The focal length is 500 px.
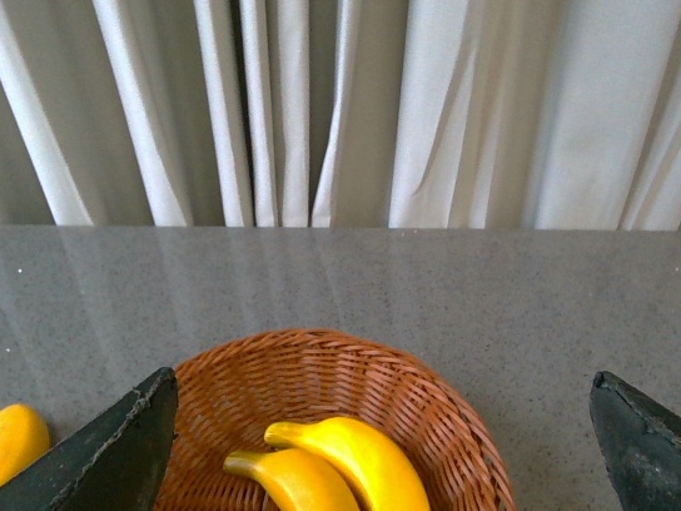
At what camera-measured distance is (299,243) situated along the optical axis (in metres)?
0.605

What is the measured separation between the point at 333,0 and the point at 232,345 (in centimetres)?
36.1

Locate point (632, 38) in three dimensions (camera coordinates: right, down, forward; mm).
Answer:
(282, -210, 482)

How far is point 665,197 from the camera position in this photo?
580 mm

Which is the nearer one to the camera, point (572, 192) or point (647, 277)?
point (647, 277)

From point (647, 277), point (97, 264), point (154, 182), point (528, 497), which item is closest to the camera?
point (528, 497)

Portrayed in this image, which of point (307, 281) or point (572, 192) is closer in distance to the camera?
point (307, 281)

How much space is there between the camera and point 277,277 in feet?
1.792

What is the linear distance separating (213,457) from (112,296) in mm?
260

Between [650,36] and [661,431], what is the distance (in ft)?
1.717

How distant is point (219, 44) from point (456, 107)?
0.256 meters

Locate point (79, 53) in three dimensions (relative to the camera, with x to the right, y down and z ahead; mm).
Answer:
(-300, -232, 578)

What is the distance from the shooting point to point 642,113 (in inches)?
20.36

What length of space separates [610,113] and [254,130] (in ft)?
1.265

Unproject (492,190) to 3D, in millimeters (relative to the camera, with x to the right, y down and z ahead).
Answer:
(182, -77, 597)

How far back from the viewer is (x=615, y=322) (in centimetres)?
46.8

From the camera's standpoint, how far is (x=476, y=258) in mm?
568

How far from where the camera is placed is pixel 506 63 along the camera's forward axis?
517 millimetres

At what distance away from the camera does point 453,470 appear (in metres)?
0.288

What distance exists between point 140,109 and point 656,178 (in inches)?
23.18

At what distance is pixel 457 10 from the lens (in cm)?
46.7

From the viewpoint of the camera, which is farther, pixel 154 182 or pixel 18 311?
pixel 154 182

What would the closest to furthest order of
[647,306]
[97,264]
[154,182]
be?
[647,306], [97,264], [154,182]
